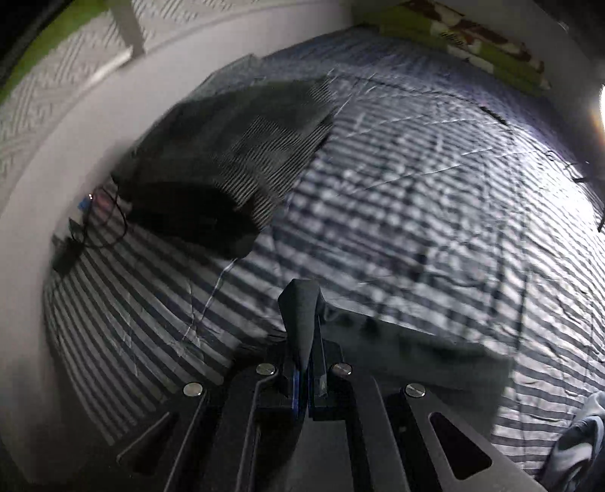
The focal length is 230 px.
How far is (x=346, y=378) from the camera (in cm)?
7.3

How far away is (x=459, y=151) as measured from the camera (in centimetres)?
27.4

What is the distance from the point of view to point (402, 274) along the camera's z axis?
21.1 cm

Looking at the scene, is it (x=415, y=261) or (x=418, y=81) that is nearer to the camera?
(x=415, y=261)

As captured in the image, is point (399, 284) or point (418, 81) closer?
point (399, 284)

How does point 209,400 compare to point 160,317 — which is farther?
point 160,317

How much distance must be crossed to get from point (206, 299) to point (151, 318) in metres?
0.079

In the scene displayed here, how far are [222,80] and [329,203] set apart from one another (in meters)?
0.576

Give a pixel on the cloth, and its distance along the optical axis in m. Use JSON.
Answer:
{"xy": [434, 359], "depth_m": 0.166}

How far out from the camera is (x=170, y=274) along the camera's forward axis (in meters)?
0.239

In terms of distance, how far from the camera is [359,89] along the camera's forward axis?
1.210 feet

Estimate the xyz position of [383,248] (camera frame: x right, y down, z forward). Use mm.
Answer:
(82, -12, 224)

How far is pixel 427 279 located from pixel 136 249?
357mm

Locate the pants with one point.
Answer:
(300, 314)

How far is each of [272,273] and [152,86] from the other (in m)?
0.624

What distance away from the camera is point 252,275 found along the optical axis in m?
0.227

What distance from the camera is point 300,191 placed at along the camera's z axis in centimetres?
26.5

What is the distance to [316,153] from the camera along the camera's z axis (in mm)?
289

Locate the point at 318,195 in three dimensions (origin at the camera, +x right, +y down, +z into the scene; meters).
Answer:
(0.019, -0.073, 0.259)
